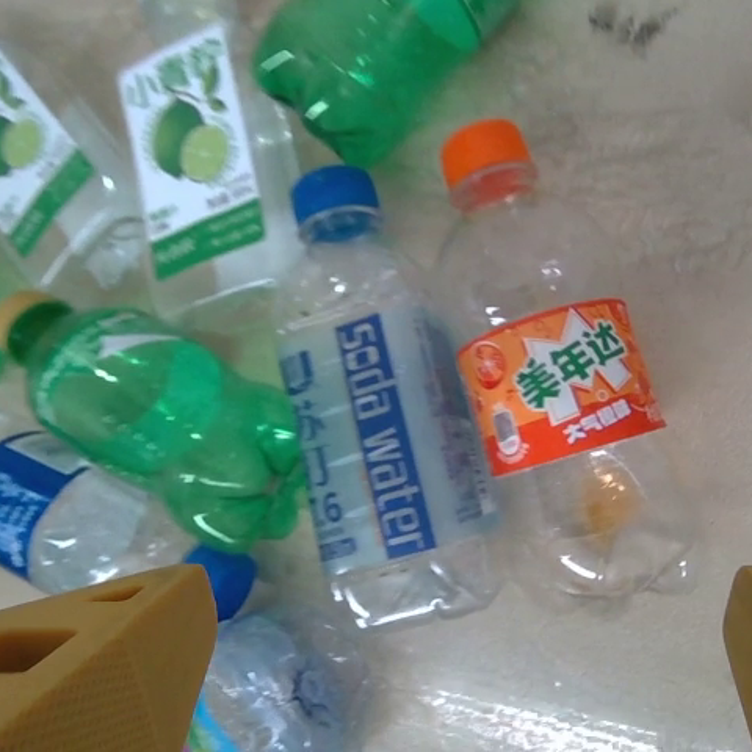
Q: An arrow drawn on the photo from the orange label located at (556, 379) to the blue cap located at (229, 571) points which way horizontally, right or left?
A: left
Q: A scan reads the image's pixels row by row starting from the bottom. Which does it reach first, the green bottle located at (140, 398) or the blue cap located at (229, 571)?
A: the blue cap
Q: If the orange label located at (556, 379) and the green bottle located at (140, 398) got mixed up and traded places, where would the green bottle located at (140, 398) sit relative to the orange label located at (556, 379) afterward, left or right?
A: right
